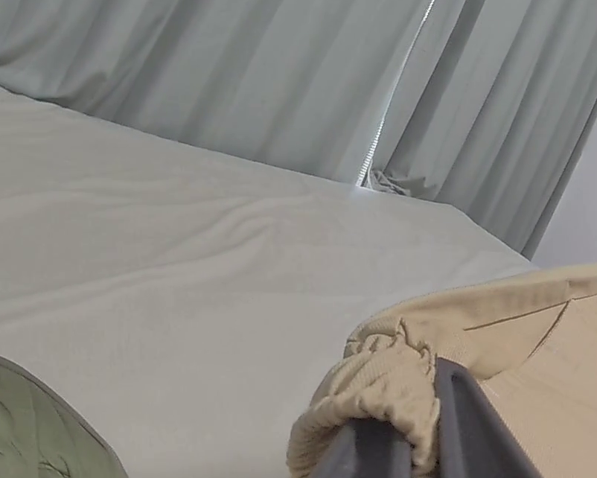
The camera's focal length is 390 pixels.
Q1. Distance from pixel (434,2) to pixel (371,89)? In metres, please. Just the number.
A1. 0.40

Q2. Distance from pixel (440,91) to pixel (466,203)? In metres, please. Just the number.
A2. 0.65

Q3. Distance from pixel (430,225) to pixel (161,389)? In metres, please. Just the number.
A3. 1.09

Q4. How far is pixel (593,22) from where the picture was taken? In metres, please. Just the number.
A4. 1.35

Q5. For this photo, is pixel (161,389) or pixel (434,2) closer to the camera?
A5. pixel (161,389)

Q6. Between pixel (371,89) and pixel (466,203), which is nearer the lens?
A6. pixel (371,89)

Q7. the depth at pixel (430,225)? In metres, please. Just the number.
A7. 1.29

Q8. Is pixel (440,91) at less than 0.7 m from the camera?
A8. Nope.

